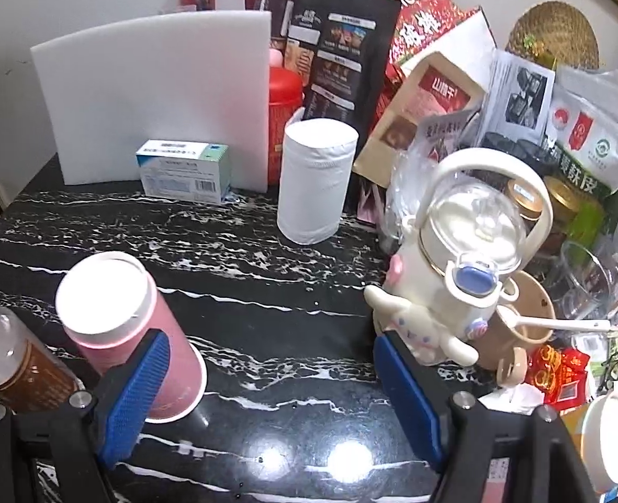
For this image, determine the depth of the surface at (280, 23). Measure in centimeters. 41.5 cm.
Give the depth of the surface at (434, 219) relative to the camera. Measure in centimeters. 21.9 cm.
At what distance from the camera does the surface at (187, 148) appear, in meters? 0.390 m.
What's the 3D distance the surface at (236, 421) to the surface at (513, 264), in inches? 10.0 in.
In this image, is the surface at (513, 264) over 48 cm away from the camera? No.
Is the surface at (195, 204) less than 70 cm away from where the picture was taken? Yes.
